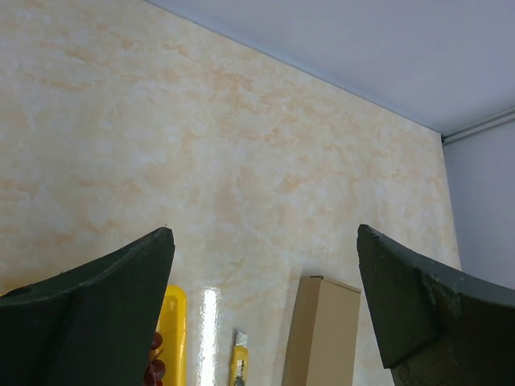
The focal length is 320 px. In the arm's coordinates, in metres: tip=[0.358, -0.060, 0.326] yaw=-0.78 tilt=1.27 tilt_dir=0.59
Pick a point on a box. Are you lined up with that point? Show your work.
Box: pixel (320, 350)
Going straight down, the gripper lands at: (136, 276)
Offset right in the image ≈ 0.258 m
Offset up in the image ≈ -0.097 m
Image right, in the arm's axes = (cos(yaw), sin(yaw)) = (cos(-0.78), sin(-0.78)) = (0.711, -0.703)
Image up, in the arm's axes = (-sin(yaw), cos(yaw)) = (0.703, 0.711)
Move = offset right × image right + offset up × image up = 0.258 × (0.711, -0.703) + (-0.097) × (0.703, 0.711) = (0.115, -0.250) m
Goal = tip + move = (0.358, -0.060) + (0.115, -0.250) = (0.473, -0.310) m
Distance to move = √(0.115² + (-0.250)²) = 0.275 m
Lined up (within 0.02 m)? 0.275 ≥ 0.02, so no
